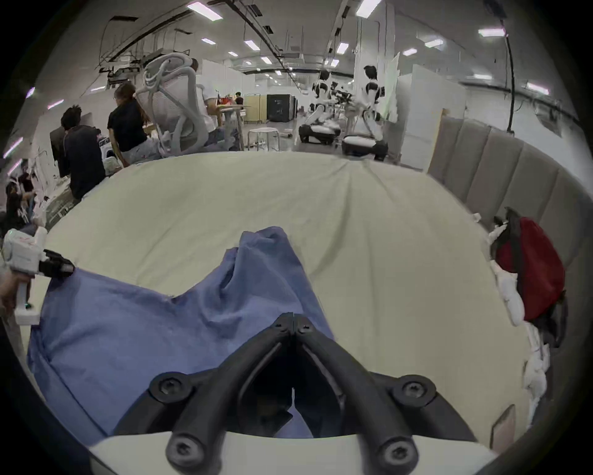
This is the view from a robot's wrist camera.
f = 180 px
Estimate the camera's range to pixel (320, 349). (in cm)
6.8
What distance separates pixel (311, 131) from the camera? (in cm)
289.4
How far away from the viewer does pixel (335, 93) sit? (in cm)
212.0
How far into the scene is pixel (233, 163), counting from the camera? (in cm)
61.8
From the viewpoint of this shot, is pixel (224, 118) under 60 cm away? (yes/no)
no
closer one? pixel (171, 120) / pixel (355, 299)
pixel (355, 299)
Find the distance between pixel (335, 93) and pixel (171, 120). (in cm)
247.5
